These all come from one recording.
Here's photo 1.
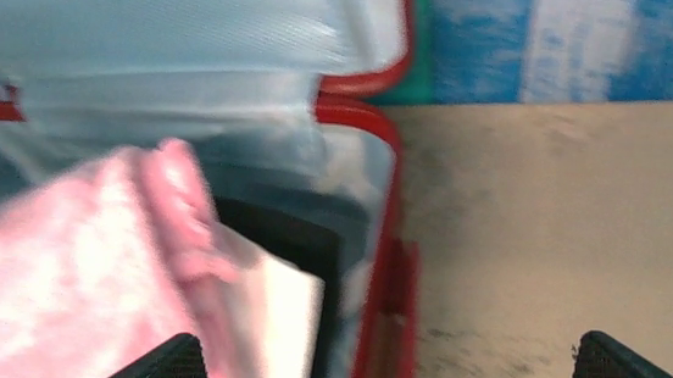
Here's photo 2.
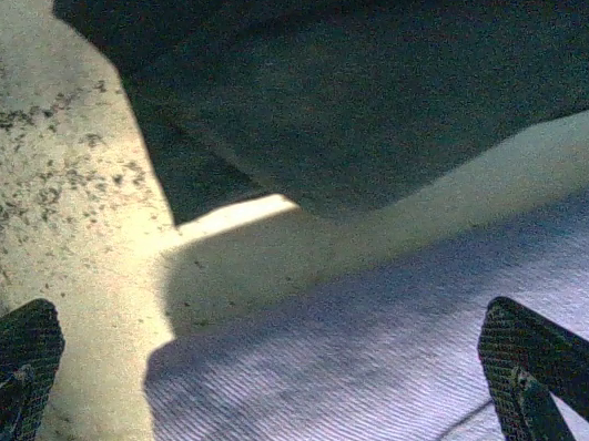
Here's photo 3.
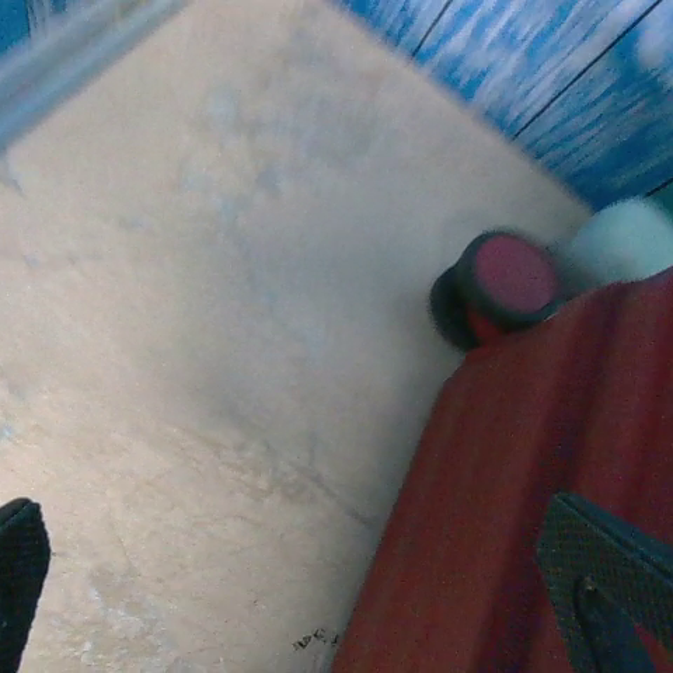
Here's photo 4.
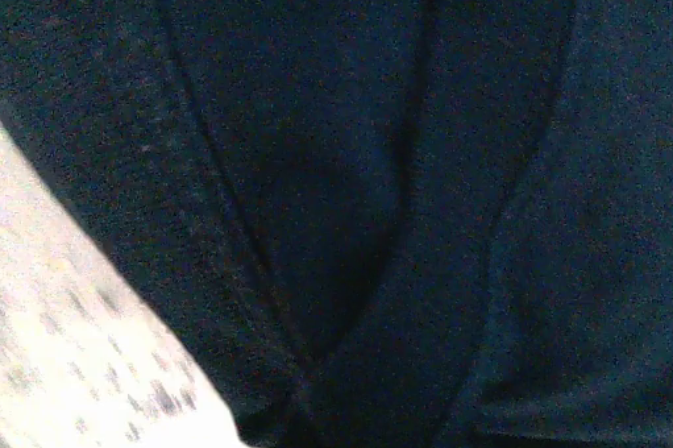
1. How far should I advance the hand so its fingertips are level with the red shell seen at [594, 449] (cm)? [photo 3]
6.0 cm
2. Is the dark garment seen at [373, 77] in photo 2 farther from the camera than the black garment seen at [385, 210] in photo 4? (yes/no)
yes
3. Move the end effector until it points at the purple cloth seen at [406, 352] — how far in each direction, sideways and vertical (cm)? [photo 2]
right: 3.5 cm / down: 1.7 cm
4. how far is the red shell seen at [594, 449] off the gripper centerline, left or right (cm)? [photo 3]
right: 9.1 cm
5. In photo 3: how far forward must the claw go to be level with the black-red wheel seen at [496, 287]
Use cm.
18.4 cm
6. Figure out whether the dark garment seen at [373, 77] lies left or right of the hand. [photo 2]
right
